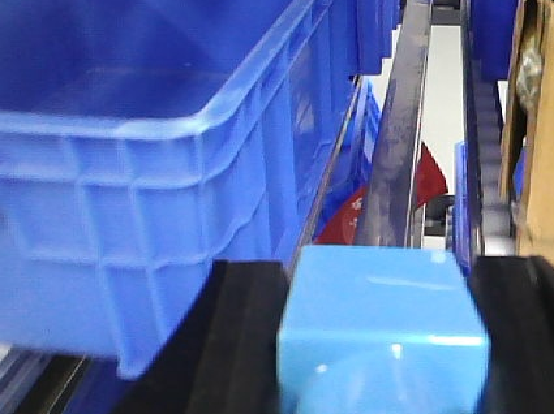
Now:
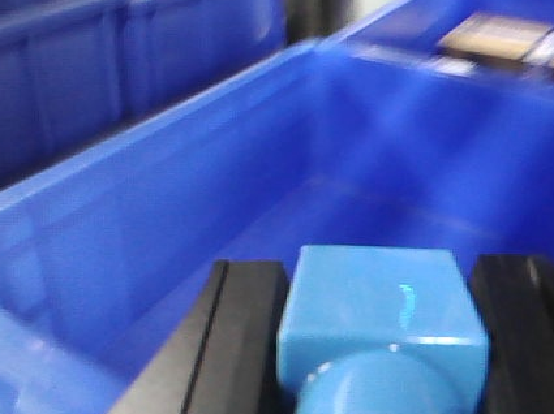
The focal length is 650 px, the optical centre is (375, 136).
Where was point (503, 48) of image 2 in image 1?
out of view
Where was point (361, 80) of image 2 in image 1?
out of view
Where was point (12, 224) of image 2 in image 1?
out of view
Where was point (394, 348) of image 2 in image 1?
moved
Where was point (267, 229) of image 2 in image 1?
[51, 112]
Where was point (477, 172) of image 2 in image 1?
[243, 23]
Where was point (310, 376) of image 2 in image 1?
moved
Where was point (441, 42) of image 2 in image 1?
out of view
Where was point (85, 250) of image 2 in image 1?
out of view
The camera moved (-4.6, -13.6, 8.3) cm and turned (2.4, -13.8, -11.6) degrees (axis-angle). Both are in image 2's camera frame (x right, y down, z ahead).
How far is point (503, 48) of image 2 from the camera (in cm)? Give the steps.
Match in image 1: out of view, so can't triangulate
Depth ~ 94.9 cm
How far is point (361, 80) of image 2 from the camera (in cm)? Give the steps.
Match in image 1: out of view, so can't triangulate
Depth ~ 63.2 cm
